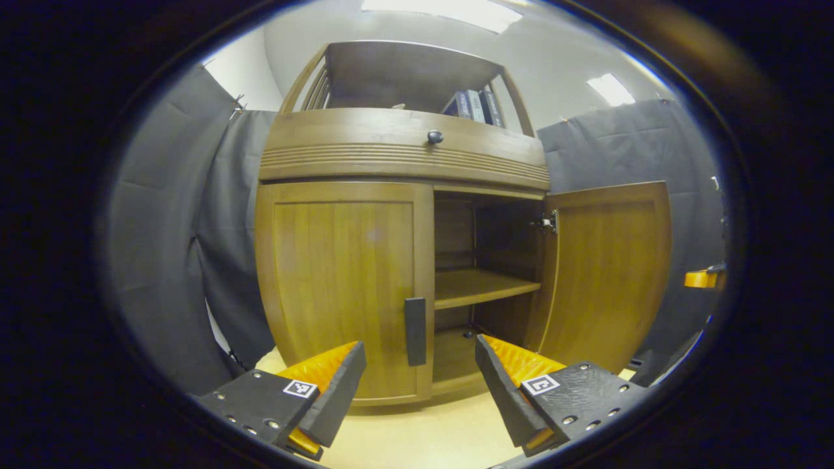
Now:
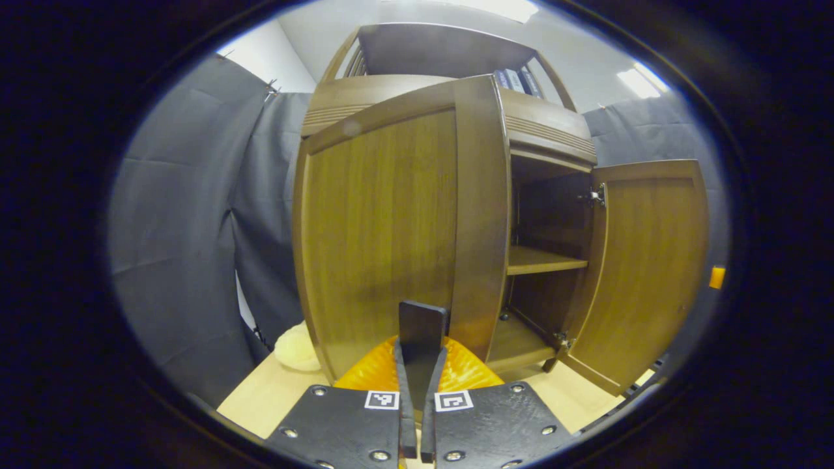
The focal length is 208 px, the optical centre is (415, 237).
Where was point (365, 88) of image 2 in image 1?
[321, 125]
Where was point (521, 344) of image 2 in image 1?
hidden
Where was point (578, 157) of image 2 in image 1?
[529, 186]
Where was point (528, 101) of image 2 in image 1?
[482, 131]
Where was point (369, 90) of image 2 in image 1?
[325, 128]
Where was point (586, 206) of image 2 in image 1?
[538, 232]
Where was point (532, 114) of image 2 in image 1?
[484, 146]
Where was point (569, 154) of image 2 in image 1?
[519, 185]
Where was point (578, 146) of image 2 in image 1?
[530, 175]
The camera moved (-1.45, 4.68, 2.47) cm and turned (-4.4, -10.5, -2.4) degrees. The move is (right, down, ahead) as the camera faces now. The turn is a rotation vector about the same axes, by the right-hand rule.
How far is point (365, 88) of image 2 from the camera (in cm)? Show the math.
Same point in image 1: (321, 125)
Lens distortion: too large to triangulate
Depth by eye ≈ 26.5 cm
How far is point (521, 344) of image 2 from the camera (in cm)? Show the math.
Same point in image 1: hidden, so can't triangulate
Depth by eye ≈ 48.0 cm
